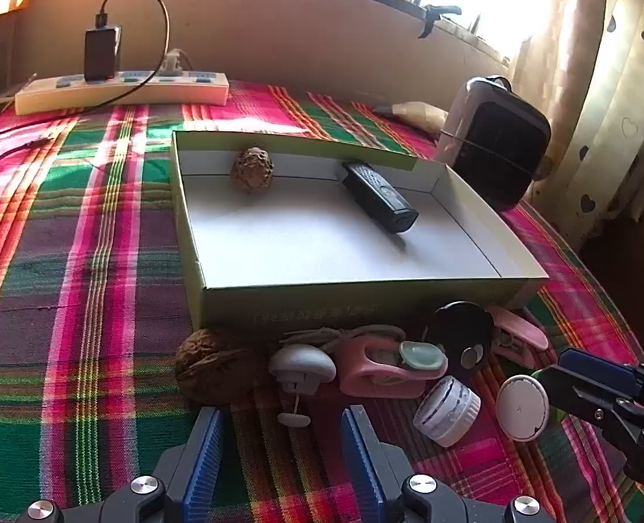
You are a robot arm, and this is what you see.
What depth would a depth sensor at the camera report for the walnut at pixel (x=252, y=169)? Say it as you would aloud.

twenty-two centimetres

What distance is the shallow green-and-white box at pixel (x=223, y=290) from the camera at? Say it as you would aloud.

twelve centimetres

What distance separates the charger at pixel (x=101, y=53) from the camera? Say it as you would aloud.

twenty-nine centimetres

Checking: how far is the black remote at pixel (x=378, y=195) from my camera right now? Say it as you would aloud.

twenty-four centimetres

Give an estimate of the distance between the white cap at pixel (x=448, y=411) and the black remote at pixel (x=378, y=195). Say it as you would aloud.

fifteen centimetres

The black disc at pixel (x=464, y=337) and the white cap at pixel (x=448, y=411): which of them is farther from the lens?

the black disc

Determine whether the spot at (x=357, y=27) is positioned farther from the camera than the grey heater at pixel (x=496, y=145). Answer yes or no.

yes

